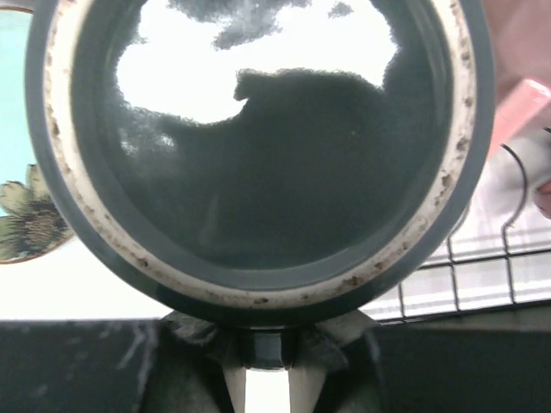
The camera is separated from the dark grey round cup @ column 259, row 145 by 78 mm.
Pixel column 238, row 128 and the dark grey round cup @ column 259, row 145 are 6 mm apart.
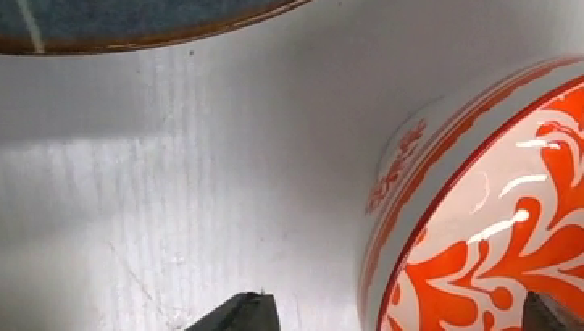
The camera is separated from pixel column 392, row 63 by 196 mm.
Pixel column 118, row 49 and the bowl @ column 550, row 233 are 144 mm apart.
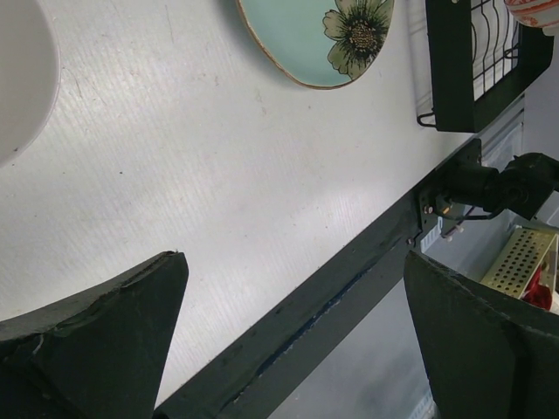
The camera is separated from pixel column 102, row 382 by 89 mm.
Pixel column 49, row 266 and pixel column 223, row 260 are 135 mm apart.
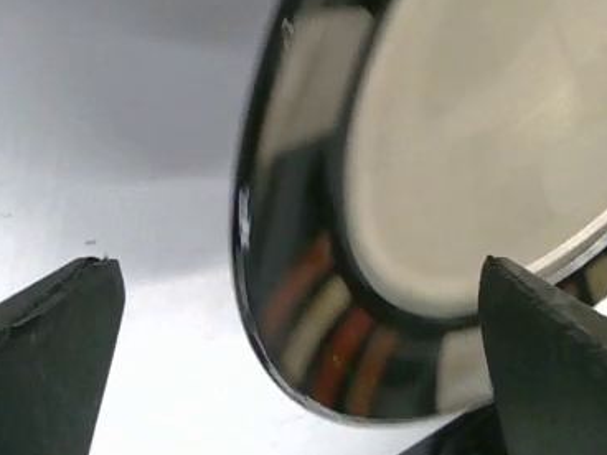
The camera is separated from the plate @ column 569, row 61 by 201 mm.
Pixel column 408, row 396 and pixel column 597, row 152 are 97 mm apart.
